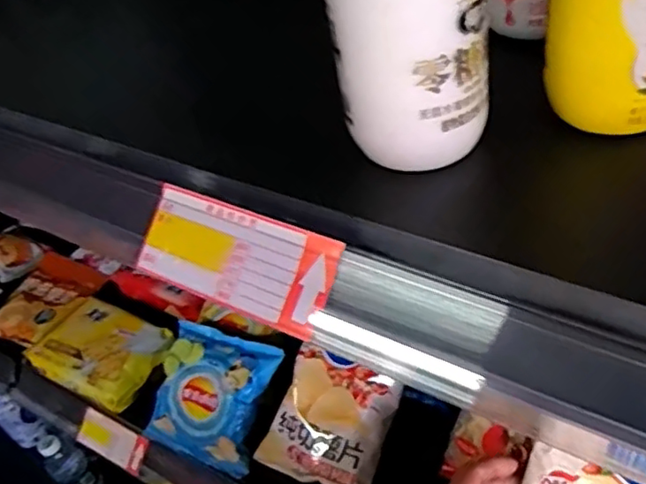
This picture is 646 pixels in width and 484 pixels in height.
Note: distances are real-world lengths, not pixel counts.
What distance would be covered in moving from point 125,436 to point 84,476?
0.628 meters

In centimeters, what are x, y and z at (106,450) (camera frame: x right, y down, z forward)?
(-22.2, 21.8, 68.7)

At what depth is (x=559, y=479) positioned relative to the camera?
45.1 centimetres

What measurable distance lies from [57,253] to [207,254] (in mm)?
658

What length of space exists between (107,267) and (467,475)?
552 millimetres

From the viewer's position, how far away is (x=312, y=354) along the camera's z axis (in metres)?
0.568

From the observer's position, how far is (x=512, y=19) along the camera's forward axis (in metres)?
0.303

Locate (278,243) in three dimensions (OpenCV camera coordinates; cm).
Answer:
(-1.6, 0.0, 24.5)

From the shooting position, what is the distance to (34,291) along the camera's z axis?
81.4 cm

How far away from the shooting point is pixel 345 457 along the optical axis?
0.537 metres

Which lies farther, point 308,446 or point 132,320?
point 132,320

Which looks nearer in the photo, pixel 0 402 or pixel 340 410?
pixel 340 410

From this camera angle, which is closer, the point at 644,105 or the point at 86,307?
the point at 644,105

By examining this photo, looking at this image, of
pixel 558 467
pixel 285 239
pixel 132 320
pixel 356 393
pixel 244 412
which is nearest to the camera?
pixel 285 239

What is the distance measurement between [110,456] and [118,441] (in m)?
0.021

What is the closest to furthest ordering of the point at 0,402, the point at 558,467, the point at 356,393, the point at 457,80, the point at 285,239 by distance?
the point at 457,80, the point at 285,239, the point at 558,467, the point at 356,393, the point at 0,402

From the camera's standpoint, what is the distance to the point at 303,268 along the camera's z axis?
0.236 metres

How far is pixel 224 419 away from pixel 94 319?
21.9 centimetres

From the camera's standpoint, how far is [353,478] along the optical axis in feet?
1.749

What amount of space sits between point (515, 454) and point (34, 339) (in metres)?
0.556

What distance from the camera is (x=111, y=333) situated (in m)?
0.697

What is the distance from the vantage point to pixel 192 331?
0.649 m

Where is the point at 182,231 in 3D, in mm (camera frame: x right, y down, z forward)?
(-58, -4, 272)
